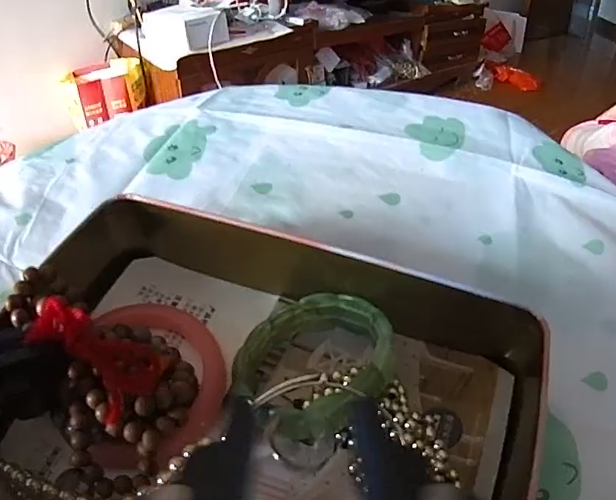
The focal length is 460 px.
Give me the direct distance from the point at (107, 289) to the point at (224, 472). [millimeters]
approx 148 millimeters
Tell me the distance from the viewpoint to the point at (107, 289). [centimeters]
About 21.0 centimeters from the camera.
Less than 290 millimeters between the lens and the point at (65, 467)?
yes
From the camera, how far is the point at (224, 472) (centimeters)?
Its depth is about 9.0 centimeters.
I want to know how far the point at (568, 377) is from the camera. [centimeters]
17.7 centimeters from the camera.
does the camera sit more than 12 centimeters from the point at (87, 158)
yes
